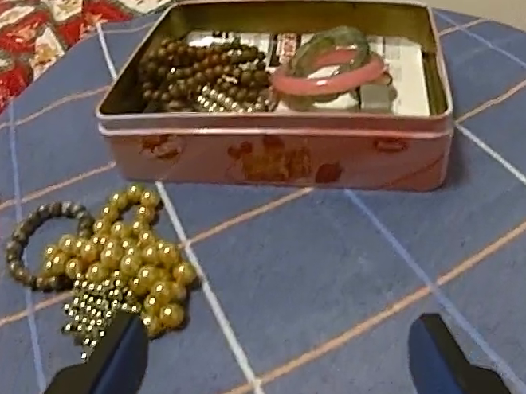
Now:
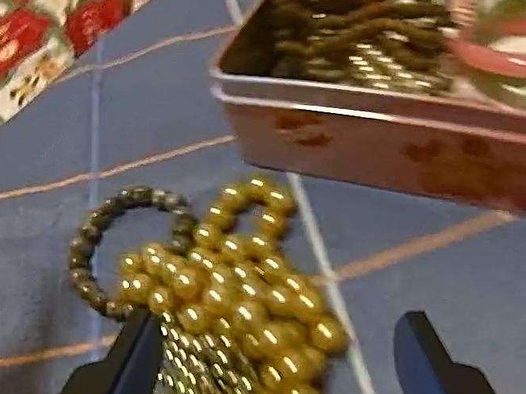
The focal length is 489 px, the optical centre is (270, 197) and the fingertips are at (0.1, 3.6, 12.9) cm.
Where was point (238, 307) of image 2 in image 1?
[124, 259]
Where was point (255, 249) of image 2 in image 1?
[134, 230]
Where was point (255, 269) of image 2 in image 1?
[135, 242]
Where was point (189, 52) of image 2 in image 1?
[80, 105]
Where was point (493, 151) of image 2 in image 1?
[284, 142]
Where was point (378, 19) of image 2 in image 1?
[216, 67]
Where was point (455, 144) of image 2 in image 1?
[259, 142]
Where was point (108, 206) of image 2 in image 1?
[31, 219]
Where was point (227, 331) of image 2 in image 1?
[118, 277]
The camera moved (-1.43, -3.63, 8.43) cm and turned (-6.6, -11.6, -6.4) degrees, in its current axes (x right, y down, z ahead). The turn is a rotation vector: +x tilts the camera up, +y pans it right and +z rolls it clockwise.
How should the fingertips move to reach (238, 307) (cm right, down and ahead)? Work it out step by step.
Match in image 1: (124, 259)
Lens distortion: small
With the camera's turn undone = (124, 259) rotated by (6.6, 11.6, 6.4) degrees = (225, 190)
Shift in y = 190 − 307 = -117 px
Pixels from centre = 190 − 197 = -7 px
Depth = (focal length × move down − pixels from centre × move ahead) ÷ shift = (489 × (-3.63) − (-7) × 8.43) ÷ (-117) = (-1775.07 − (-59.01)) ÷ (-117) = -1716.06 ÷ (-117) = 14.7 cm
Right of the camera = (x − centre x) × depth ÷ focal length = (238 − 270) × 14.7 ÷ 489 = -1.0 cm
Down from the camera = (y − centre y) × depth ÷ focal length = (307 − 197) × 14.7 ÷ 489 = 3.3 cm
Offset = (right, down, depth) − fingertips = (-1.0, 3.3, 14.7) − (0.1, 3.6, 12.9) = (-1.1, -0.3, 1.8) cm
Between the fingers? no
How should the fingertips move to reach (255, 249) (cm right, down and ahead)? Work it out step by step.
Match in image 1: (134, 230)
Lens distortion: small
With the camera's turn undone = (134, 230) rotated by (6.6, 11.6, 6.4) degrees = (237, 164)
Shift in y = 164 − 249 = -85 px
Pixels from centre = 164 − 197 = -33 px
Depth = (focal length × move down − pixels from centre × move ahead) ÷ shift = (489 × (-3.63) − (-33) × 8.43) ÷ (-85) = (-1775.07 − (-278.19)) ÷ (-85) = -1496.88 ÷ (-85) = 17.6 cm
Right of the camera = (x − centre x) × depth ÷ focal length = (255 − 270) × 17.6 ÷ 489 = -0.5 cm
Down from the camera = (y − centre y) × depth ÷ focal length = (249 − 197) × 17.6 ÷ 489 = 1.9 cm
Offset = (right, down, depth) − fingertips = (-0.5, 1.9, 17.6) − (0.1, 3.6, 12.9) = (-0.6, -1.7, 4.7) cm
Between the fingers? no
